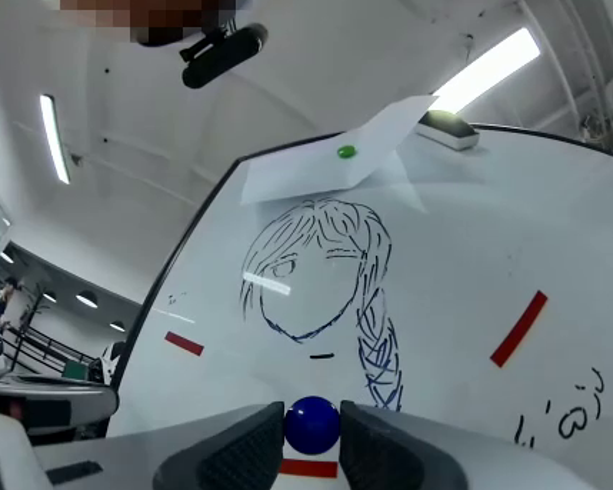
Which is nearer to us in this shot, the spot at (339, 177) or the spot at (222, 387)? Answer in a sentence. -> Weighing the spot at (339, 177) against the spot at (222, 387) for camera distance, the nearer is the spot at (222, 387).
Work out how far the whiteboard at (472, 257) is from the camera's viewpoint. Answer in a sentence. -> Relative to the camera, the whiteboard at (472, 257) sits at a depth of 16.0 cm.
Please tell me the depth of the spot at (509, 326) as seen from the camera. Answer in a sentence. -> The estimated depth of the spot at (509, 326) from the camera is 11.1 cm.
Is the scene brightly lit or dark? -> Fairly bright, with overhead lights
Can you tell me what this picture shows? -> A gripper holds a round blue object in front of a whiteboard with a drawing of a face with a long braid, some red strips, and a sheet of paper held up by a green magnet.
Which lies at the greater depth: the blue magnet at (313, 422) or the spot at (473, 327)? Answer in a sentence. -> Of the blue magnet at (313, 422) and the spot at (473, 327), the one with the larger depth is the spot at (473, 327).
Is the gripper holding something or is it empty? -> The gripper is holding a round blue object between its fingers.
